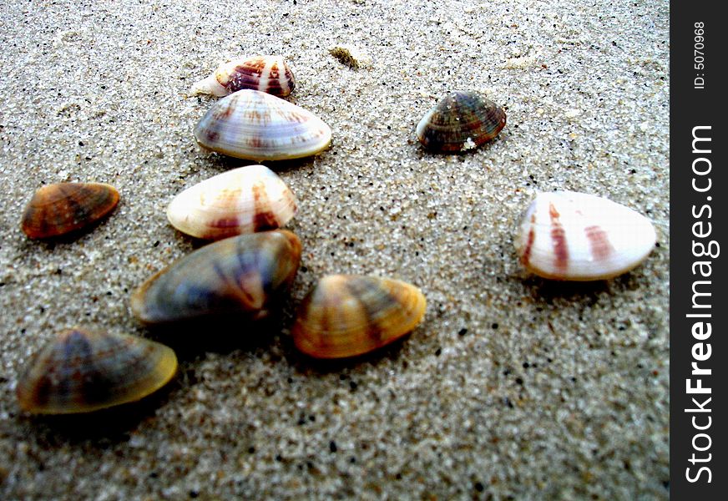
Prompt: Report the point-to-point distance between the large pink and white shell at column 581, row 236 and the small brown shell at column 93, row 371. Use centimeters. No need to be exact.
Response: 6cm

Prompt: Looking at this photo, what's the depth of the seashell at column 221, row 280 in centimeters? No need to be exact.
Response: 7cm

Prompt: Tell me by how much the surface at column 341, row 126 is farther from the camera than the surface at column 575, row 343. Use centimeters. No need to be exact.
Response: 3cm

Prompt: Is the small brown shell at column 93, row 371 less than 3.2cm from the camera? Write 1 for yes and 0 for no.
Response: 0

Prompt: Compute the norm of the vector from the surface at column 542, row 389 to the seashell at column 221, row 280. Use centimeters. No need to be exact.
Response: 4cm

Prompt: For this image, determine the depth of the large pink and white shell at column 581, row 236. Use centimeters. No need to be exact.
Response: 8cm

